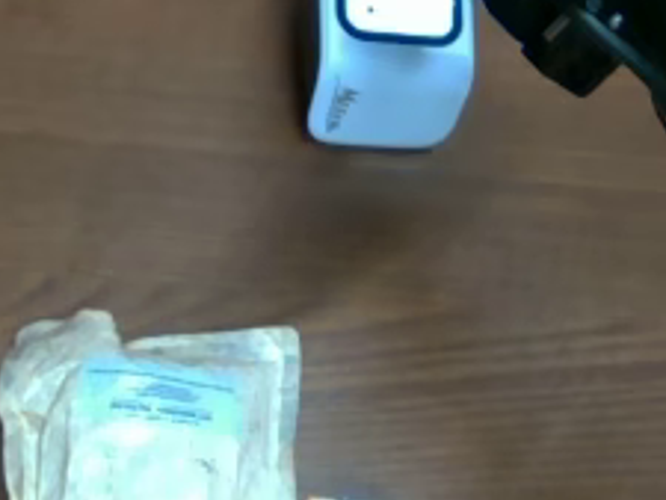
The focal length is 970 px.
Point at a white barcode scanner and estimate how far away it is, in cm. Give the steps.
Position in the image: (389, 4)
Edge pixels: (302, 14), (471, 21)
Span in the image = √((471 − 302)² + (21 − 14)²) = 169 px
Physical span ≈ 9.3 cm
Depth = focal length × physical span ÷ span in the image = 970 × 9.3 ÷ 169 = 53.4 cm
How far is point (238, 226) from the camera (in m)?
0.53
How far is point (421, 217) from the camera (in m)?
0.56
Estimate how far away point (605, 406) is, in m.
0.53
